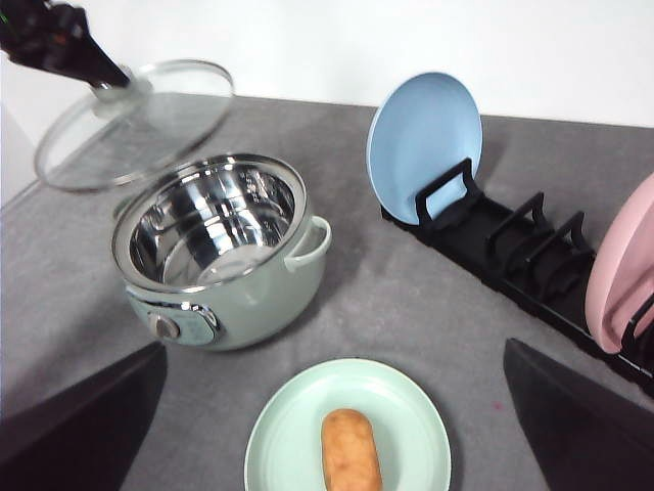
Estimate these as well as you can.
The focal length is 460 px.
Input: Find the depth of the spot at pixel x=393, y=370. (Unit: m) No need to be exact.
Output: 0.50 m from the camera.
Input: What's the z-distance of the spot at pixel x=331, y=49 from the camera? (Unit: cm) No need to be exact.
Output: I'd say 87 cm.
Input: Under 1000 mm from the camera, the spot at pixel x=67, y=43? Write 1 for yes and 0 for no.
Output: 1
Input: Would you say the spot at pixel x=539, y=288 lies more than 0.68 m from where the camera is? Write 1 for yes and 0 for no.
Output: 0
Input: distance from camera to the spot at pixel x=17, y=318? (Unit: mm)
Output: Roughly 677 mm.
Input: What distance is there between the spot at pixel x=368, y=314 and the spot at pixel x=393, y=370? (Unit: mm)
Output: Somewhere around 99 mm.
